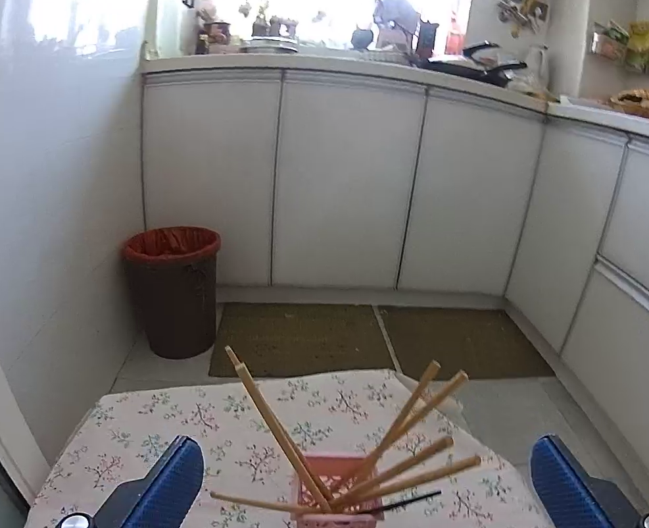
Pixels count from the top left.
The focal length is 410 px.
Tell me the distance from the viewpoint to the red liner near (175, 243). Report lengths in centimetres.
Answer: around 112 centimeters
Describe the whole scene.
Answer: This looks like a kitchen with pale cabinets under a cluttered countertop and a dark bin standing by the wall. In the foreground, a floral cloth covers a table holding a pink container with several wooden sticks in it. Blue gripper pads show at the lower left and right.
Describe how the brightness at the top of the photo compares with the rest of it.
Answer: The top of the photo is overexposed by bright light behind the counter, while the rest is more evenly lit.
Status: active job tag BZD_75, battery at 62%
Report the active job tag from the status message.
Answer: BZD_75
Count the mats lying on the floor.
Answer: There are two mats on the floor.
